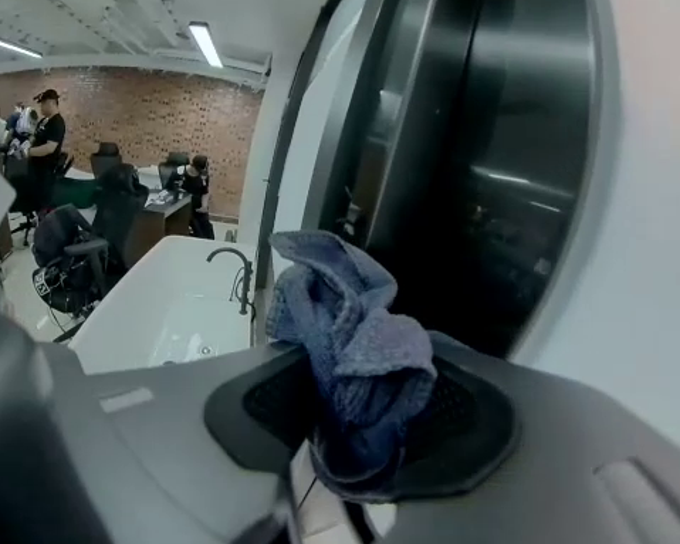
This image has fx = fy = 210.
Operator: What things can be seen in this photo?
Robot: Cloth, gripper, bathtub, black faucet, office chairs, desk, people, brick wall
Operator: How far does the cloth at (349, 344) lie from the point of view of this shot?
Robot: 0.091 m
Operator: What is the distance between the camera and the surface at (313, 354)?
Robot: 0.095 m
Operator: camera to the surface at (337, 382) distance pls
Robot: 0.092 m
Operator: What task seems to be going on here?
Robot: Handling a cloth, perhaps for wiping
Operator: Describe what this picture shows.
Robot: A gripper holds a bunched blue cloth near a white tub with a black faucet, with people and office chairs in front of a brick wall in the background.
